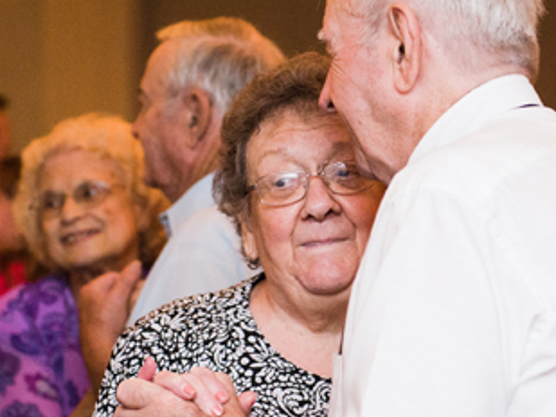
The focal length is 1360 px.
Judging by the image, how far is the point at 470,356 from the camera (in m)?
1.32

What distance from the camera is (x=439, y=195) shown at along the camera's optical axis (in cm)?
137

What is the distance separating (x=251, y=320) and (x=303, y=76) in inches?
14.4

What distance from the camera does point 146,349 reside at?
1923 mm

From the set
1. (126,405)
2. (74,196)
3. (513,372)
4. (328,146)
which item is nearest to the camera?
(513,372)

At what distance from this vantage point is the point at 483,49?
1.53m

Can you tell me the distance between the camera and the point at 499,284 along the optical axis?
1.35 meters

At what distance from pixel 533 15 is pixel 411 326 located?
17.2 inches

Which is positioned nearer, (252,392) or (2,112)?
(252,392)

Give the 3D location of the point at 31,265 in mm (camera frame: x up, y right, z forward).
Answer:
(-136, -591, 3264)

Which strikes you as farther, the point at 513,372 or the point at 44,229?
the point at 44,229

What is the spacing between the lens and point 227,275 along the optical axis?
245cm

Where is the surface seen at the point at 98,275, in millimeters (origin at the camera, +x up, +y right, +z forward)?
(-148, -394, 2979)

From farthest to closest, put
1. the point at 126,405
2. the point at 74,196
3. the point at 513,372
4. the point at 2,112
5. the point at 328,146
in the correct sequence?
the point at 2,112 → the point at 74,196 → the point at 328,146 → the point at 126,405 → the point at 513,372

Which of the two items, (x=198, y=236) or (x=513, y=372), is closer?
(x=513, y=372)

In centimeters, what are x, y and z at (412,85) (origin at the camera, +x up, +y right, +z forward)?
(14, 15, 154)

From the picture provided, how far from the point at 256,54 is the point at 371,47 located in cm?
132

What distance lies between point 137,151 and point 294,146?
122 cm

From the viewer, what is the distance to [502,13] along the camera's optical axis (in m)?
1.52

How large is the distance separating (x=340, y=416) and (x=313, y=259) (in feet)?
1.68

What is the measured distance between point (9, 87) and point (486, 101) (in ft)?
29.0

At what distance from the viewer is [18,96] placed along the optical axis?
10018mm

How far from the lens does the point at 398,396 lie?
1308mm
